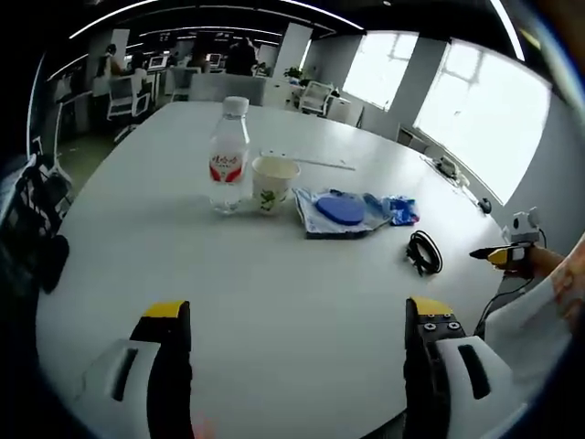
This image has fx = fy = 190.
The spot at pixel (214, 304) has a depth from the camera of 189 millimeters.
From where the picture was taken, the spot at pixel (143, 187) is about 275 millimeters away.
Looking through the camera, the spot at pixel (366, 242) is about 338 millimeters away.
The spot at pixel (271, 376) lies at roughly 147 millimeters from the camera.
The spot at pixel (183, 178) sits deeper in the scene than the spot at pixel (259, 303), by 117 millimeters.
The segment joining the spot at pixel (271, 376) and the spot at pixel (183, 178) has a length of 357 millimeters.
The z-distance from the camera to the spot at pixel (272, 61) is 4275 millimeters.
